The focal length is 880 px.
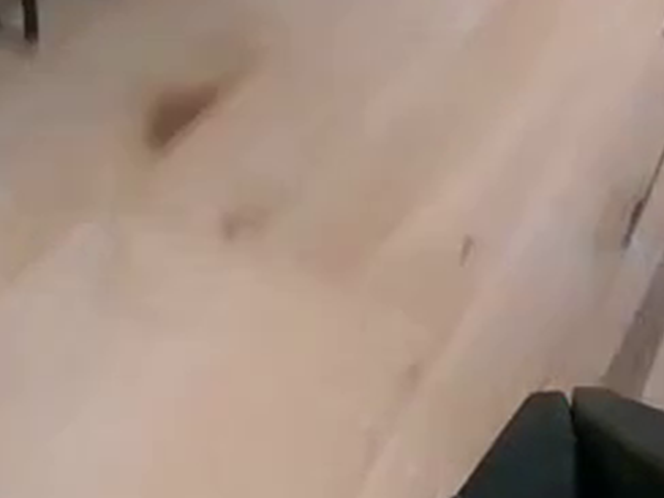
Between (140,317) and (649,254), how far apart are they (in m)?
0.12

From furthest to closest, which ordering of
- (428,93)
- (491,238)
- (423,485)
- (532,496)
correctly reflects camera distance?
(428,93) > (491,238) > (423,485) > (532,496)

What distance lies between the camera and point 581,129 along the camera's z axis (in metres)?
0.24

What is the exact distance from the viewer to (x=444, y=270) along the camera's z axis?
0.678 feet

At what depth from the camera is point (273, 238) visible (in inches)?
8.38

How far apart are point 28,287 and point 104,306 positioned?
0.02 m

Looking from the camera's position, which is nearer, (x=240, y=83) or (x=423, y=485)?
(x=423, y=485)

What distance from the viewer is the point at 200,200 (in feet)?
0.72

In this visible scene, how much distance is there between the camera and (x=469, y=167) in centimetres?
23.2

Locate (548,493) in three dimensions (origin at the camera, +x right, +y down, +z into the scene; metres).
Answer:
(0.019, 0.021, 0.074)

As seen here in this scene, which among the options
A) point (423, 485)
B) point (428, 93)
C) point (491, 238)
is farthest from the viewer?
point (428, 93)

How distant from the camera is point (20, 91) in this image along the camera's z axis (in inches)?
9.70

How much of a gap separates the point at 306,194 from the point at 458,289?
0.152ft

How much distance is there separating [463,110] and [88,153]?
0.322 ft

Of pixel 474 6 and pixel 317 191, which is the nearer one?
pixel 317 191

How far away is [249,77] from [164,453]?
0.12 m

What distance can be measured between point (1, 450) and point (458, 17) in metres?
0.18

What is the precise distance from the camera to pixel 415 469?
6.73 inches

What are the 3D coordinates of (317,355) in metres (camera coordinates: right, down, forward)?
(-0.003, 0.023, 0.190)

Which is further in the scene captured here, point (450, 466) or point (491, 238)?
point (491, 238)

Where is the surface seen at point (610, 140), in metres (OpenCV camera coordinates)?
(0.079, -0.031, 0.242)

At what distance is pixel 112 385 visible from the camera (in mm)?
183

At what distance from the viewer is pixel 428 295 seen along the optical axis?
20.2 centimetres
